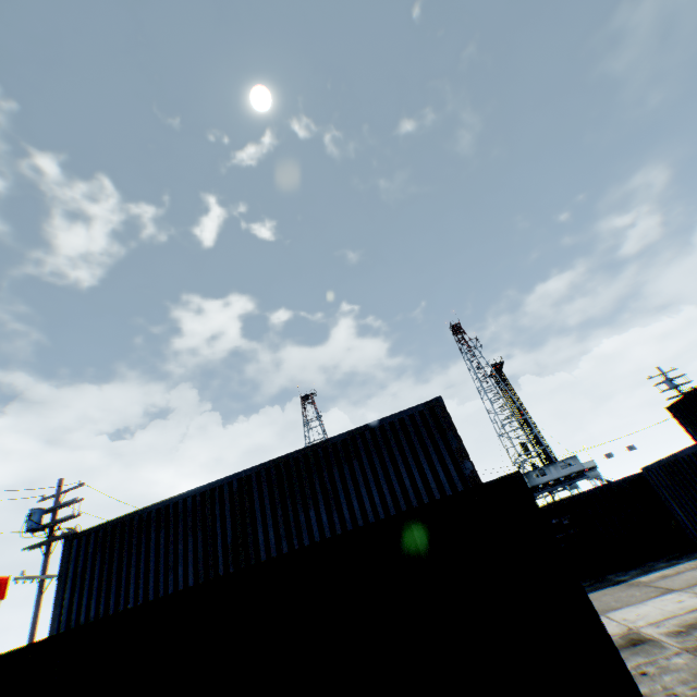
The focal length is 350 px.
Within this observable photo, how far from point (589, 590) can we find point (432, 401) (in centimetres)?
972

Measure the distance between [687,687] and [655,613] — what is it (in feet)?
13.8

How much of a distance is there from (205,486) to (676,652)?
10.9 m

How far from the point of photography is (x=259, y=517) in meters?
9.55

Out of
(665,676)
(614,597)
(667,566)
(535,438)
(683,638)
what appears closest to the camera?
(665,676)

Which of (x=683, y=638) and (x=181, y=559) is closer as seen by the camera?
(x=683, y=638)

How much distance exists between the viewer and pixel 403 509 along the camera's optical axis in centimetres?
873

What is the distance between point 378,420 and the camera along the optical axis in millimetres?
10008

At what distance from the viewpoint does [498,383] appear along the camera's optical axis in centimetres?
5931

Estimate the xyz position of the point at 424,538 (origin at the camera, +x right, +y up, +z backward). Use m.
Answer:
(1.01, -2.55, -4.67)

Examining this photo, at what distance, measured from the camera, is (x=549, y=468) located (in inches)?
1741

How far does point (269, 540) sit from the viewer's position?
30.2 ft

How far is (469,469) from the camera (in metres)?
8.73

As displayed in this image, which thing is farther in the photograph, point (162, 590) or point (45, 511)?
point (45, 511)

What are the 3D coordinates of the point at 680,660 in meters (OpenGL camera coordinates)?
(5.35, -5.03, -5.62)

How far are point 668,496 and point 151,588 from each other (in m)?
16.8

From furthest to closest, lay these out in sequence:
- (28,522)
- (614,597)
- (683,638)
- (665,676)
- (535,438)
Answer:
(535,438) → (28,522) → (614,597) → (683,638) → (665,676)

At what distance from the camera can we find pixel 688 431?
20609 mm

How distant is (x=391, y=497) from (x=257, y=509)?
376 cm

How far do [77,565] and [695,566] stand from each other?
738 inches

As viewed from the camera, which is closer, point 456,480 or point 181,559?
point 456,480

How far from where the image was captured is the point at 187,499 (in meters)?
10.4

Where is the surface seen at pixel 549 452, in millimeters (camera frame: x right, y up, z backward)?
(27945, -14465, -48469)
